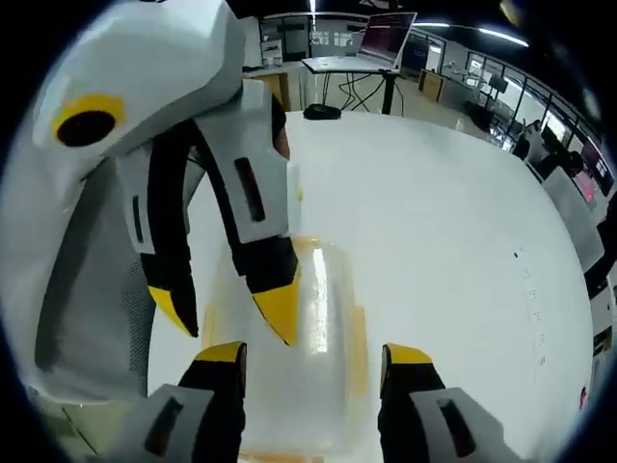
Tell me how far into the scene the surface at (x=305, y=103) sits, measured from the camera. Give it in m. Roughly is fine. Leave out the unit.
1.51
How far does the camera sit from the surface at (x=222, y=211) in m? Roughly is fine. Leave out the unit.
0.08
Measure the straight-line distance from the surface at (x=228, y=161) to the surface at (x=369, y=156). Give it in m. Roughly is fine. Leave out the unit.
0.35
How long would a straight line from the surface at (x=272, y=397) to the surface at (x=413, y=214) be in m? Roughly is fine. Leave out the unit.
0.30
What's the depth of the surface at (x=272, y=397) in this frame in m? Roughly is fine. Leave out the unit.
0.16
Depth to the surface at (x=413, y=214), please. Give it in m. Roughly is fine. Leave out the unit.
0.28
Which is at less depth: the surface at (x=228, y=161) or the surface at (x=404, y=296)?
surface at (x=228, y=161)
